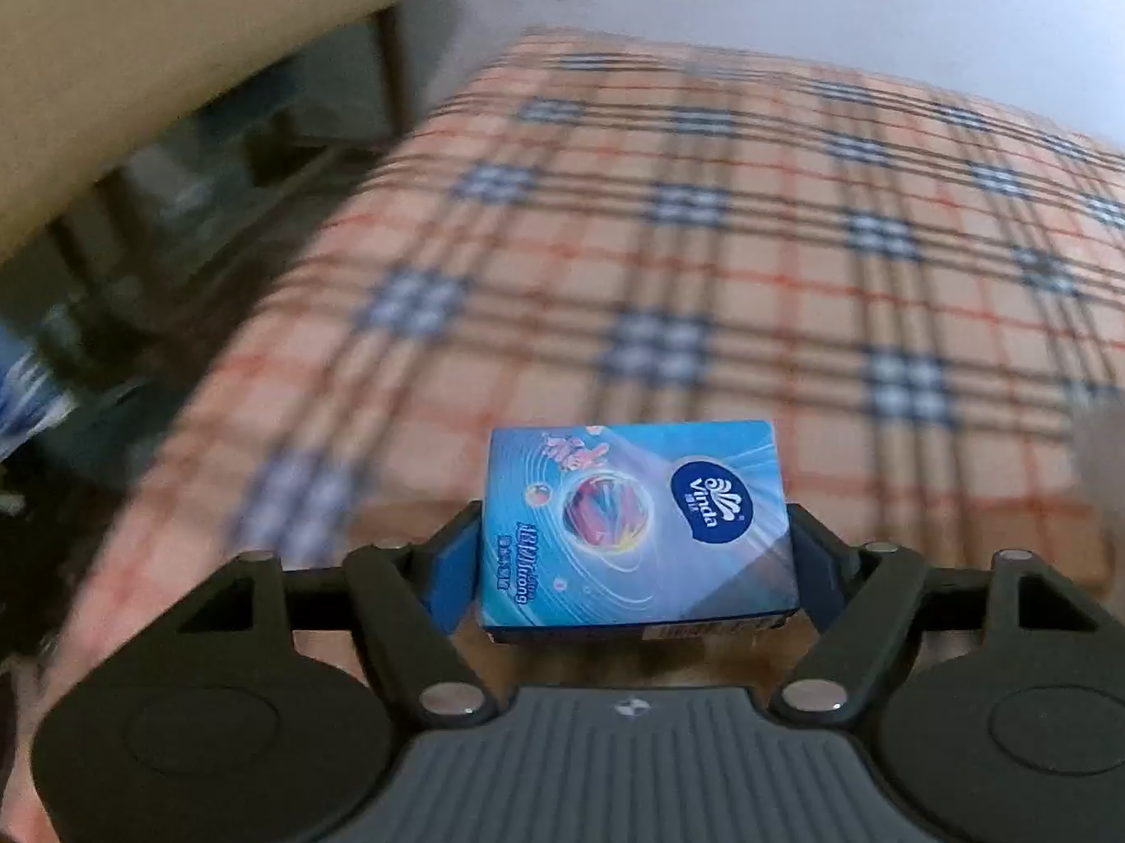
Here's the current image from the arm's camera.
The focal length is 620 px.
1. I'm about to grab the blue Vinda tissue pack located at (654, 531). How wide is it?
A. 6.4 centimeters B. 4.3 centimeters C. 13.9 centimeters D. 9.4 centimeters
A.
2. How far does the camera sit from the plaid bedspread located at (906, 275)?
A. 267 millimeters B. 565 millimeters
A.
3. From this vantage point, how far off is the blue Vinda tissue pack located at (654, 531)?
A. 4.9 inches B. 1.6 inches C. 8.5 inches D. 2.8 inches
A.
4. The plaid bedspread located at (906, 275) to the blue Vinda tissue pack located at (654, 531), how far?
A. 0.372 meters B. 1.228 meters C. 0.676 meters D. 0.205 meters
D.
